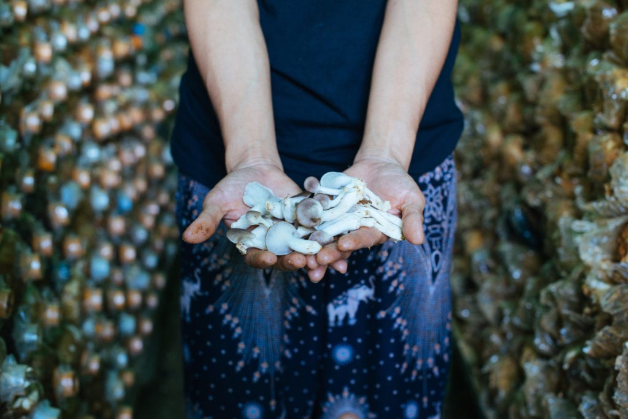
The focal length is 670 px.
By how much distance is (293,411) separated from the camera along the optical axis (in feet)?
3.59

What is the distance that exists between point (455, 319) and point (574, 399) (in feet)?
2.34

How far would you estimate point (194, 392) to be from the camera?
45.1 inches

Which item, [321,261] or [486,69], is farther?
[486,69]

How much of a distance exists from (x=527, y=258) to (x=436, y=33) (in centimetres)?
83

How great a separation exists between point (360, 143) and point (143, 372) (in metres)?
1.27

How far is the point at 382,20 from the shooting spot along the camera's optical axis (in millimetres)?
1063

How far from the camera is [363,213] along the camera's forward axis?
0.91 meters

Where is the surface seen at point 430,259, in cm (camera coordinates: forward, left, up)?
(107, -19, -8)

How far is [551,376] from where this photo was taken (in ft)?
4.67

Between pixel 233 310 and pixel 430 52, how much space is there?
1.66ft

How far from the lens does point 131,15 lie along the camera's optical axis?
1.94 m

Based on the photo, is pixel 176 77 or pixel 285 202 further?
pixel 176 77

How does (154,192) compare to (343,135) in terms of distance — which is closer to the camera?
(343,135)

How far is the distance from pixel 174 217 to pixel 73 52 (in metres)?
0.80

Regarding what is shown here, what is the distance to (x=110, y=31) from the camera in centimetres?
178

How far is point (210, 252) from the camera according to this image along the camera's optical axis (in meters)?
1.07

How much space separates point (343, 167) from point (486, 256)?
100cm

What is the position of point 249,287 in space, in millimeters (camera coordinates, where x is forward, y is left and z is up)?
(1053, 102, -122)

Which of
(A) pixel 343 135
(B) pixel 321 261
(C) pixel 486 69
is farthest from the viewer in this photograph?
(C) pixel 486 69

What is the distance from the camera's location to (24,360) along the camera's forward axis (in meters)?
1.21

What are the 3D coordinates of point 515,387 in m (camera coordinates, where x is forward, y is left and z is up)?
(1.62, -0.49, -0.43)

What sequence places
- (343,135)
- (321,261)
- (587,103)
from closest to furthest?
1. (321,261)
2. (343,135)
3. (587,103)
